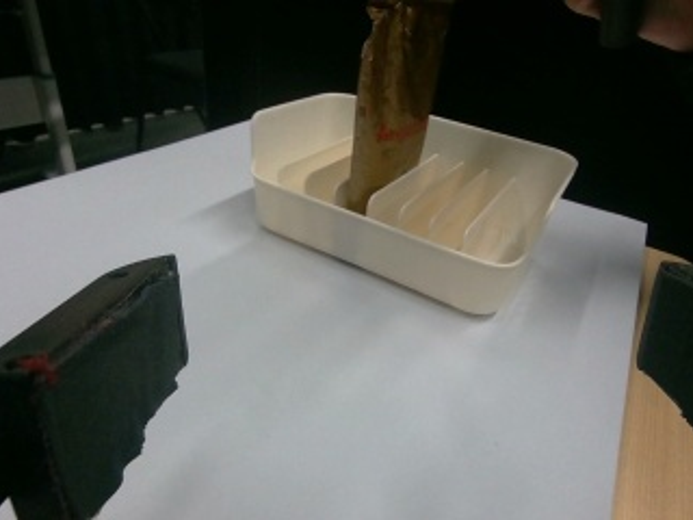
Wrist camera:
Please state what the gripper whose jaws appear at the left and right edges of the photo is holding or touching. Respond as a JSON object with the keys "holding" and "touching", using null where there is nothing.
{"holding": null, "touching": null}
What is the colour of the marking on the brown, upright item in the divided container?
Red
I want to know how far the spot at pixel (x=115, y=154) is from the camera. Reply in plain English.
Maybe 2002 millimetres.
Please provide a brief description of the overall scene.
A light-coloured container with upright dividers rests on a white surface, and a flat brown item stands upright among the dividers. Part of a hand is visible at the upper right, and the background is mostly dark.
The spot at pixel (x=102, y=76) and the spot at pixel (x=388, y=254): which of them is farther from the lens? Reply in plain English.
The spot at pixel (x=102, y=76) is deeper.
